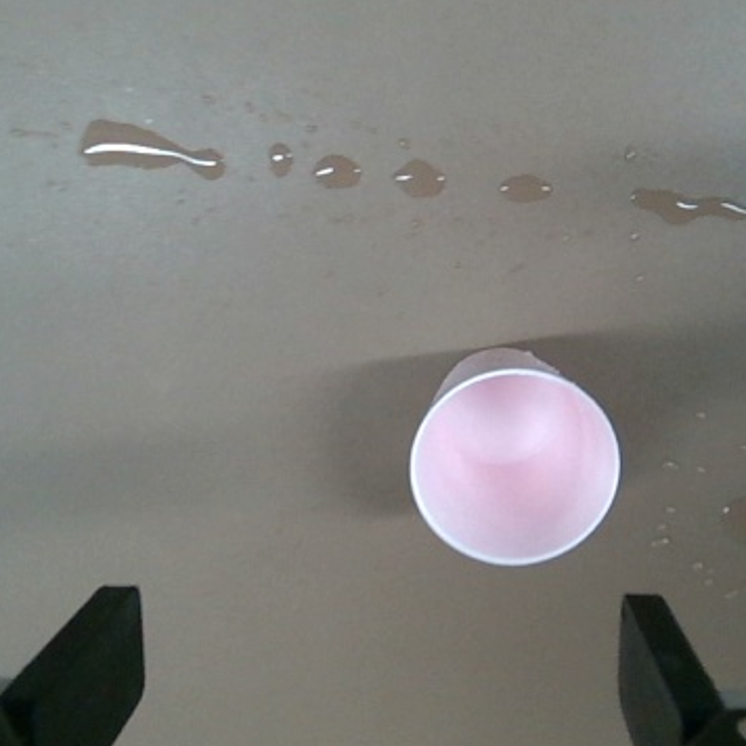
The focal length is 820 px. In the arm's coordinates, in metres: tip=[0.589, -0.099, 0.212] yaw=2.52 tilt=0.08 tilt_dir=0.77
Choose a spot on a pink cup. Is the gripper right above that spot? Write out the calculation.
Pink cup: pixel (514, 459)
Going straight down, the gripper lands at: (418, 386)
Error right in the picture ≈ 0.045 m
Error up in the picture ≈ -0.035 m
Picture right, in the arm's axes = (cos(yaw), sin(yaw)) = (cos(2.52), sin(2.52)) = (-0.813, 0.582)
Picture up, in the arm's axes = (-sin(yaw), cos(yaw)) = (-0.582, -0.813)
Move = error right * picture right + error up * picture up = 0.045 * (-0.813, 0.582) + (-0.035) * (-0.582, -0.813) = (-0.016, 0.055) m
Goal = tip + move = (0.589, -0.099) + (-0.016, 0.055) = (0.573, -0.044) m
Length of the move = sqrt((-0.016)^2 + 0.055^2) = 0.057 m
Lined up (within 0.02 m)? 0.057 >= 0.02, so no
